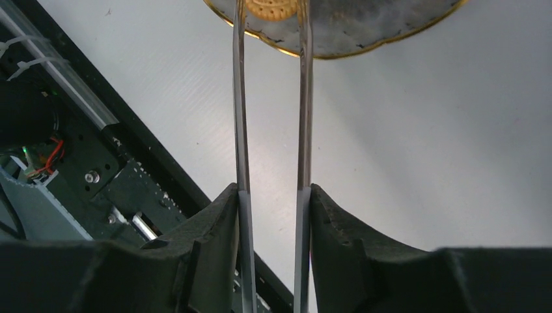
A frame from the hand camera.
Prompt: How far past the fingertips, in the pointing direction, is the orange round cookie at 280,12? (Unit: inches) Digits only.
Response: 5.4

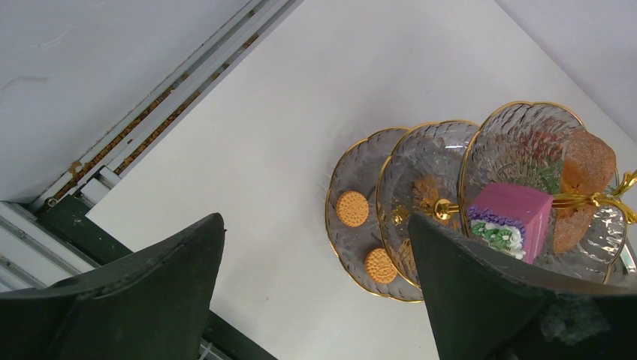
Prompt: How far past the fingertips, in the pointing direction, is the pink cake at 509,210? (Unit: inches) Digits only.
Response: 1.8

